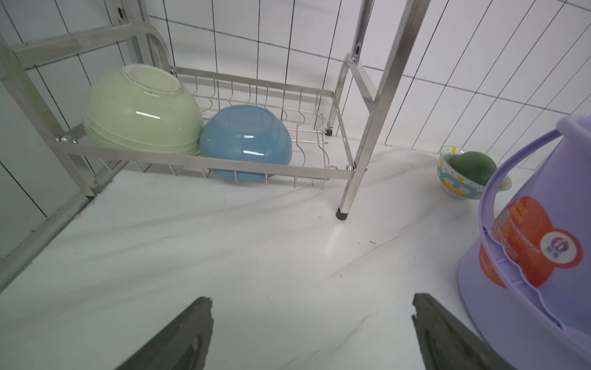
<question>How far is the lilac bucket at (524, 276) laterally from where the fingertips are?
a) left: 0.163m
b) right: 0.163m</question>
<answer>b</answer>
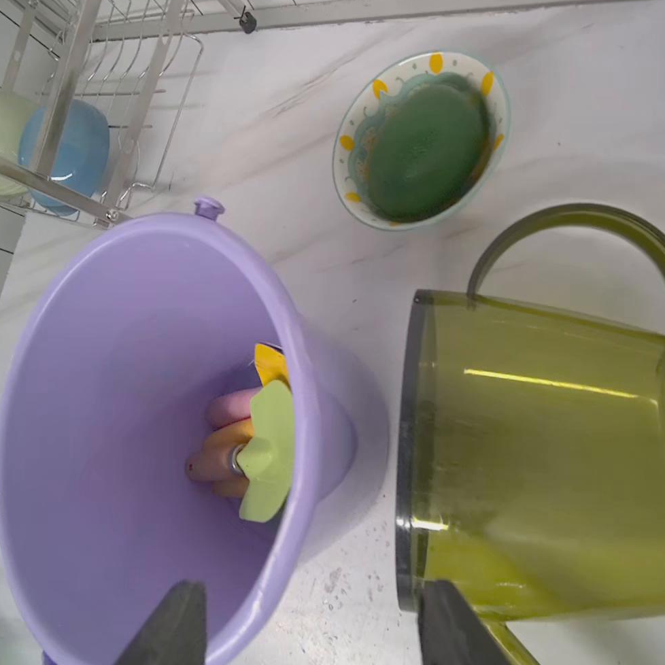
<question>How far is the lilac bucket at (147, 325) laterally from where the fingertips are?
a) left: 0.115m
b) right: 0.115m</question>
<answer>a</answer>
